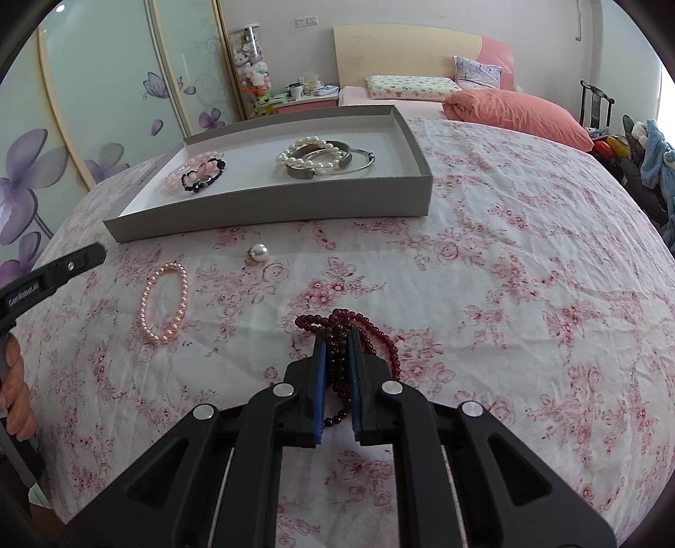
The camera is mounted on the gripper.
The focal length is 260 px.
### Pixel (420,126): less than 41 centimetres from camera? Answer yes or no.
Yes.

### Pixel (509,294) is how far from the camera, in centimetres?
13.3

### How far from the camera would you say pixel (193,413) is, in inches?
2.5

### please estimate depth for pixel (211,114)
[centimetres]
145.6

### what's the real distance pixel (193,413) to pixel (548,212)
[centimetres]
28.4

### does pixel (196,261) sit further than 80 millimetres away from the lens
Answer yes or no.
Yes.

